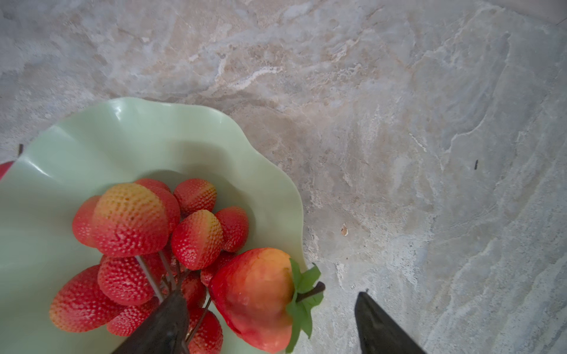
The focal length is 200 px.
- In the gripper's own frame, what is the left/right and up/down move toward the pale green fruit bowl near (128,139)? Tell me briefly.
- Go 122 millimetres left and 45 millimetres up.
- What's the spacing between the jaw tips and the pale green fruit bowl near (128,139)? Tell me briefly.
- I'd put it at 162 millimetres.
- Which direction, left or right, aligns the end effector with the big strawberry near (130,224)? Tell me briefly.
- Left!
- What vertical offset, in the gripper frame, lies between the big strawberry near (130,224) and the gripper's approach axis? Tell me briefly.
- Around 22 millimetres up, I think.
